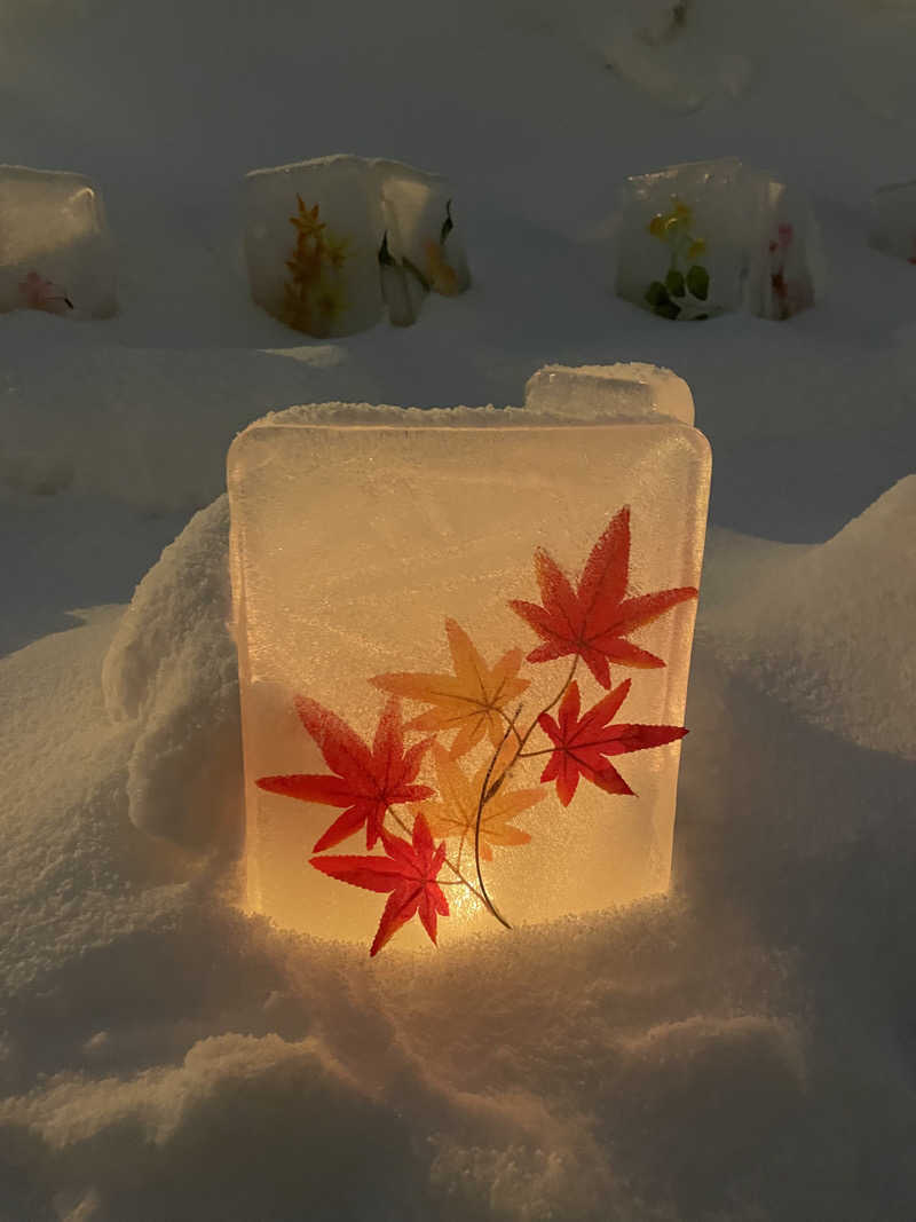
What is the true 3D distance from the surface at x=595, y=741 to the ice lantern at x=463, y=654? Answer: Best guess: 94 mm.
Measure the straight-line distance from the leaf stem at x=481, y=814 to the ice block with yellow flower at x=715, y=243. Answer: Best guess: 1406 mm.
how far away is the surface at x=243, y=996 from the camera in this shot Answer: Depth: 914 mm.
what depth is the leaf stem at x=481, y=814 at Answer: About 966 mm from the camera.
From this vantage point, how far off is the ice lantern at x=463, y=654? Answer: It's 950 mm away.
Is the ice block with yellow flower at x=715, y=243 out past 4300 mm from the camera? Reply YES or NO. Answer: NO
